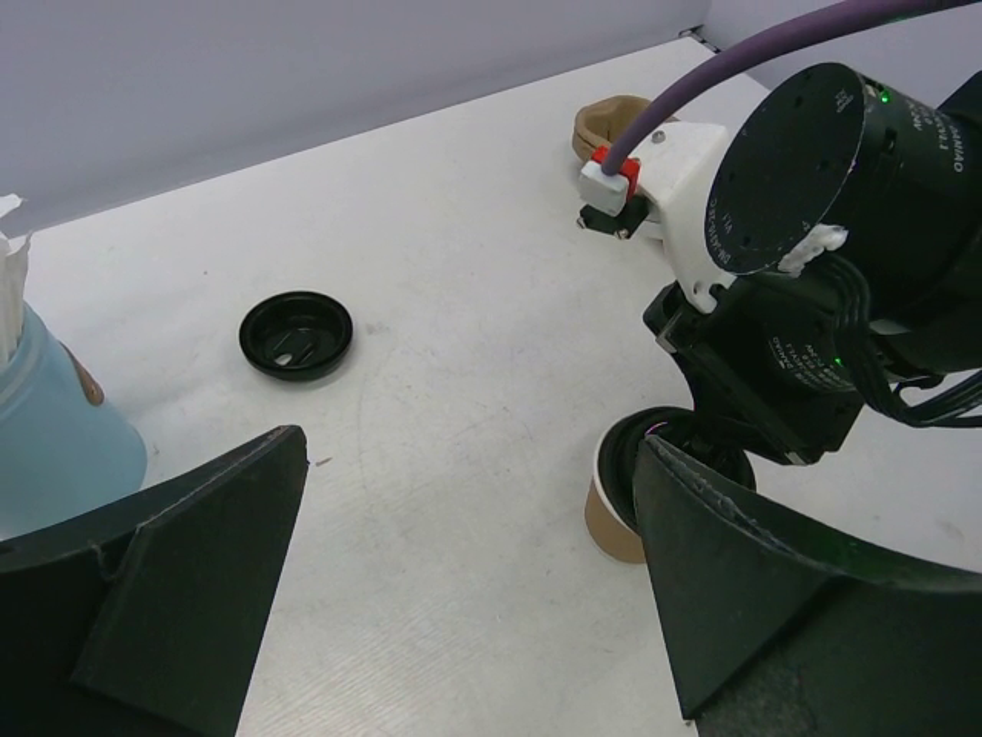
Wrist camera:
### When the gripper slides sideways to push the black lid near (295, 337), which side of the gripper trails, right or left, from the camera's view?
right

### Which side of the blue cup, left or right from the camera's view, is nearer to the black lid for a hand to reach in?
right

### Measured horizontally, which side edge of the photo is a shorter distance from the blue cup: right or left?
left

